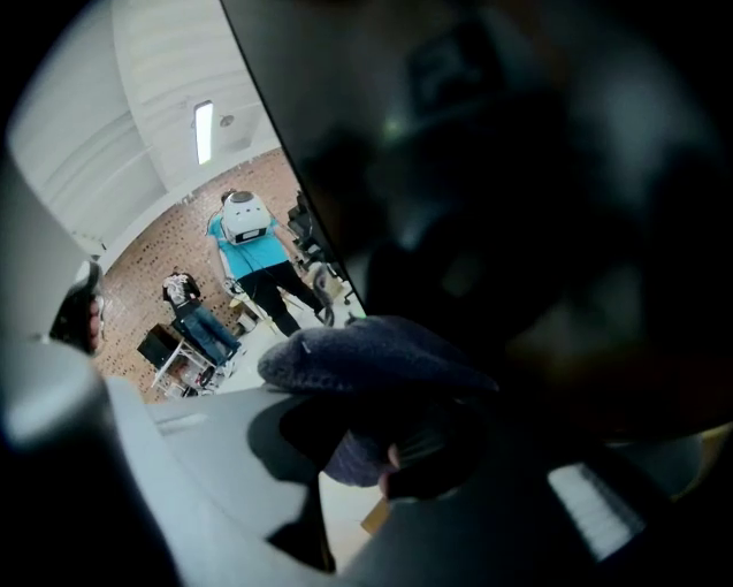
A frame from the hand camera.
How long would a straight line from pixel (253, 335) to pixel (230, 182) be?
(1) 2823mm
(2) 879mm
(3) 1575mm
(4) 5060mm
(1) 2823mm

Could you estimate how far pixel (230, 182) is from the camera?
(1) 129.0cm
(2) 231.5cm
(2) 231.5cm

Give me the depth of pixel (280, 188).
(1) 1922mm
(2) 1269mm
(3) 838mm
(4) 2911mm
(4) 2911mm

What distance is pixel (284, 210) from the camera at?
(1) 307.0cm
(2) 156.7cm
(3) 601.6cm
(1) 307.0cm

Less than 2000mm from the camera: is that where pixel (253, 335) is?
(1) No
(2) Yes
(1) No

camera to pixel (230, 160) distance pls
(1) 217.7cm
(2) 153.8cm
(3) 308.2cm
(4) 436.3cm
(1) 217.7cm

